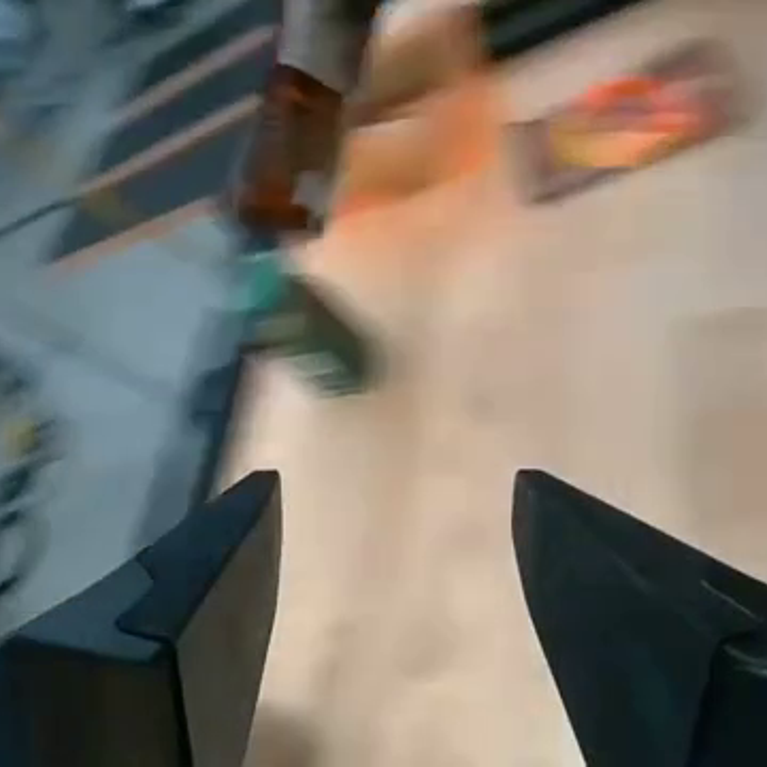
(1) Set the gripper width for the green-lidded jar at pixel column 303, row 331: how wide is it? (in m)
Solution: Around 0.048 metres, I'd say.
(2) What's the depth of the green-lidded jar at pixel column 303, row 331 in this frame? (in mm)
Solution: Roughly 418 millimetres from the viewpoint.
